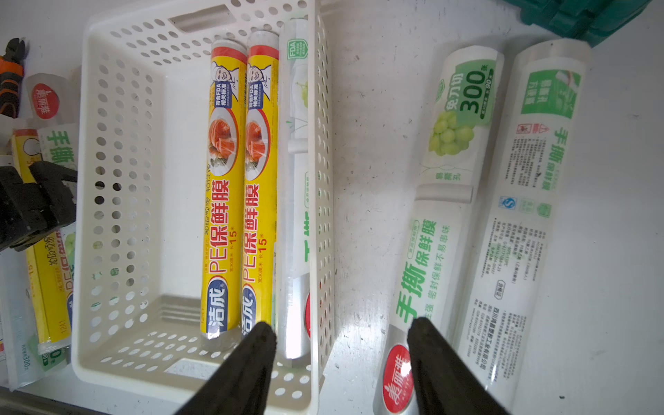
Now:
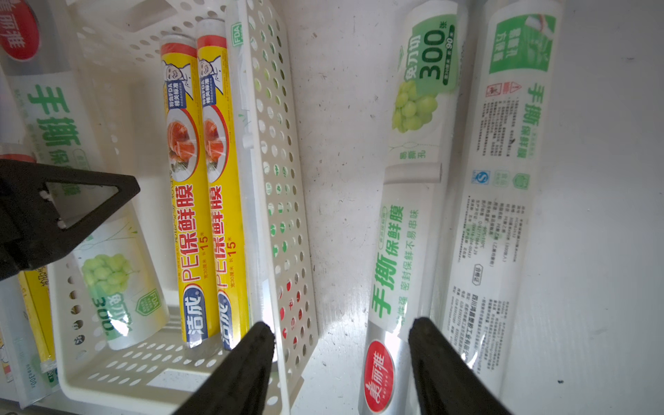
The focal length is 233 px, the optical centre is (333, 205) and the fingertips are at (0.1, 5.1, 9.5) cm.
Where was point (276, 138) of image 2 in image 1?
[320, 146]
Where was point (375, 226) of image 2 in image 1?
[399, 238]
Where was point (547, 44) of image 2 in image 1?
[573, 96]
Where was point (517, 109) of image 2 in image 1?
[544, 147]
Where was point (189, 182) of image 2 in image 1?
[226, 177]
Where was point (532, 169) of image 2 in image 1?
[554, 200]
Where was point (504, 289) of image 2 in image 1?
[523, 304]
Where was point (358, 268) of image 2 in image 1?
[379, 276]
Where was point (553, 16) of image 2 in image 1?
[579, 74]
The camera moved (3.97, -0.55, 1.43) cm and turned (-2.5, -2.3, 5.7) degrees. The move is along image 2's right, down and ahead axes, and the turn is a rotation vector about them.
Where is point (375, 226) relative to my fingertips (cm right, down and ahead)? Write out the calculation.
In image 1: (399, 238)
Lens distortion: small
Corrected for the turn = (399, 238) rotated by (2.5, 2.3, -5.7) degrees = (411, 221)
Parallax in x = 411 - 375 = 36 px
Pixels from centre = 411 - 333 = 78 px
Depth = (focal length × move right - pixels from centre × move ahead) / parallax = (233 × 3.97 - 78 × 1.43) / 36 = (925.01 - 111.54) / 36 = 813.47 / 36 = 22.6 cm
Right of the camera = (x - centre x) × depth / focal length = (375 - 333) × 22.6 / 233 = 4.1 cm
Down from the camera = (y - centre y) × depth / focal length = (226 - 205) × 22.6 / 233 = 2.0 cm
From the fingertips = (right, down, depth) - fingertips = (4.1, 2.0, 22.6) - (0.1, 5.1, 9.5) = (4.0, -3.1, 13.1) cm
Would the fingertips close on that exact spot? no
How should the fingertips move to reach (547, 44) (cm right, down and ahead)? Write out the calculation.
In image 1: (573, 96)
Lens distortion: small
Corrected for the turn = (573, 96) rotated by (2.5, 2.3, -5.7) degrees = (586, 53)
Parallax in x = 586 - 547 = 39 px
Pixels from centre = 586 - 333 = 253 px
Depth = (focal length × move right - pixels from centre × move ahead) / parallax = (233 × 3.97 - 253 × 1.43) / 39 = (925.01 - 361.79) / 39 = 563.22 / 39 = 14.4 cm
Right of the camera ≈ 13.3 cm
Down from the camera ≈ -9.3 cm
From the fingertips = (right, down, depth) - fingertips = (13.3, -9.3, 14.4) - (0.1, 5.1, 9.5) = (13.2, -14.4, 4.9) cm
Would the fingertips close on that exact spot? no
